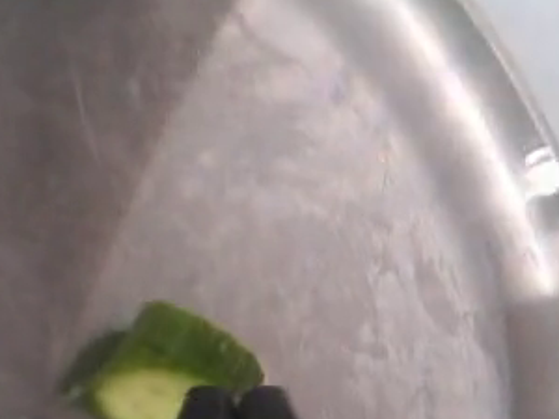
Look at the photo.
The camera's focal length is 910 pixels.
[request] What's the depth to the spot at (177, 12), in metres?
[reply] 0.186 metres
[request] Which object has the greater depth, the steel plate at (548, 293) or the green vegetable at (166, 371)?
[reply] the steel plate
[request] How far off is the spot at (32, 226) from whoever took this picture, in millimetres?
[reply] 156 millimetres
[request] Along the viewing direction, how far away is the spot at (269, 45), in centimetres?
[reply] 19.6 centimetres
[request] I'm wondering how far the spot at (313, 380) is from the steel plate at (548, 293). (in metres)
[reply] 0.074 metres
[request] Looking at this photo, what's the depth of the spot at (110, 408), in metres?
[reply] 0.149 metres
